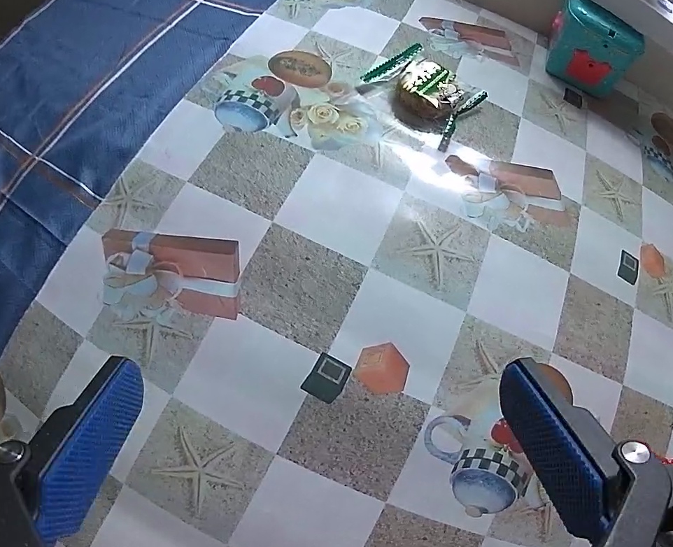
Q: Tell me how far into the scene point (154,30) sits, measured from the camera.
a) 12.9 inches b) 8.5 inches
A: a) 12.9 inches
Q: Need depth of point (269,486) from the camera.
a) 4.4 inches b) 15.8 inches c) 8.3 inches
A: c) 8.3 inches
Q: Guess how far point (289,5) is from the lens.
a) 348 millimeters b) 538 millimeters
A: a) 348 millimeters
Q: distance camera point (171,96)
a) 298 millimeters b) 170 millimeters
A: a) 298 millimeters
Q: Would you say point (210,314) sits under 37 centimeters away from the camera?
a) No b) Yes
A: b) Yes
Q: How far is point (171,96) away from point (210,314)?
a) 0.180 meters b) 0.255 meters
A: a) 0.180 meters
